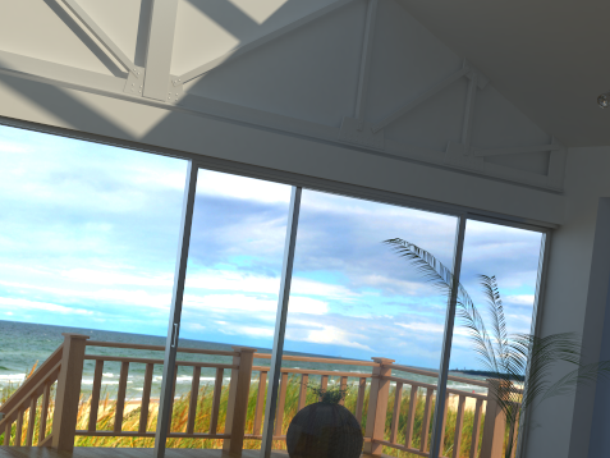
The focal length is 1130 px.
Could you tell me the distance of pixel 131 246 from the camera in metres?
12.9

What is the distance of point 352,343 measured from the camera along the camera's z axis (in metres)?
7.01

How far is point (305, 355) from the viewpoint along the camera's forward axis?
6.82m

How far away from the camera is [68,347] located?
8.12 metres

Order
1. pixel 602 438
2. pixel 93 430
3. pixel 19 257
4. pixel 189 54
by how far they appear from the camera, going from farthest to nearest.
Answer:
pixel 19 257 → pixel 93 430 → pixel 602 438 → pixel 189 54

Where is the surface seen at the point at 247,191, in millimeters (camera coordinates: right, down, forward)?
(-327, -213, 6574)

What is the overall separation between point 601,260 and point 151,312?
21.2ft

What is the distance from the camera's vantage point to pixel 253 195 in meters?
6.60

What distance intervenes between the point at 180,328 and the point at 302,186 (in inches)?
44.5

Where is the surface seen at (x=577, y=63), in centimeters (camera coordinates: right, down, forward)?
(165, -100, 686)

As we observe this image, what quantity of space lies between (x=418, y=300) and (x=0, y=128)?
6648 millimetres

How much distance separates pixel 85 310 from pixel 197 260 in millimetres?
6612

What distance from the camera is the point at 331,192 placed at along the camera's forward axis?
689 centimetres

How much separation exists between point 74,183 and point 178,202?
1.15m

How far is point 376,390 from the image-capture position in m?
7.13

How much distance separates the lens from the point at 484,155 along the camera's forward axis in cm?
754

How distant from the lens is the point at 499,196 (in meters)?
7.58

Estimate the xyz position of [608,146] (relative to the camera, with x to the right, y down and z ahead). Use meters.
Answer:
(2.07, -0.56, 7.69)

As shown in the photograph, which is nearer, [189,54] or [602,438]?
[189,54]

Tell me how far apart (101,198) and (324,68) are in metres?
6.39

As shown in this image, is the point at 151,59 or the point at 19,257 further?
the point at 19,257

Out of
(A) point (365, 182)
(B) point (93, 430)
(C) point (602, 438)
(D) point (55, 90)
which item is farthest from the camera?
(B) point (93, 430)
